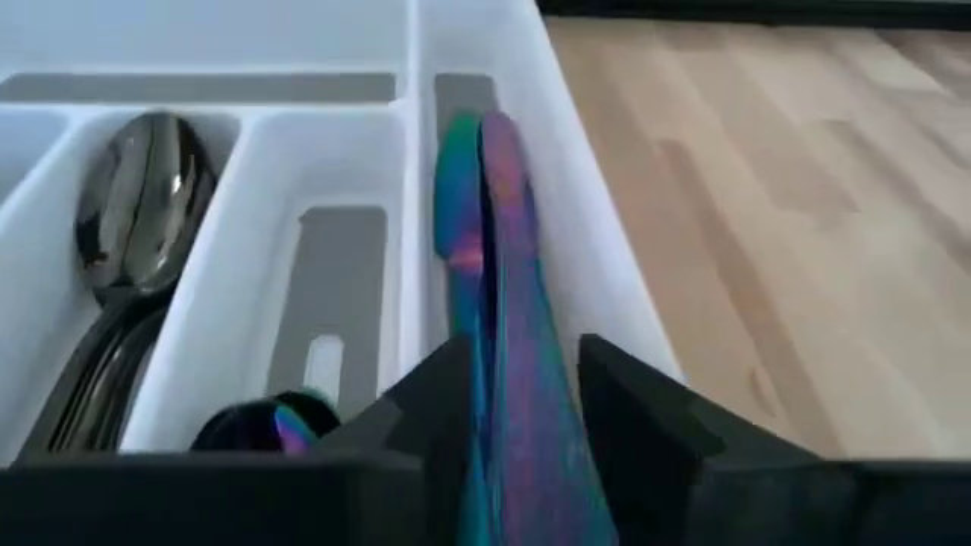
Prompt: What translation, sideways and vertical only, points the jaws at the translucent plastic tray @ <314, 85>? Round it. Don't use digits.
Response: Left: ten centimetres; up: six centimetres

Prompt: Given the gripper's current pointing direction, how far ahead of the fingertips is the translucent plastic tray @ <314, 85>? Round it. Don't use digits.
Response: Nineteen centimetres

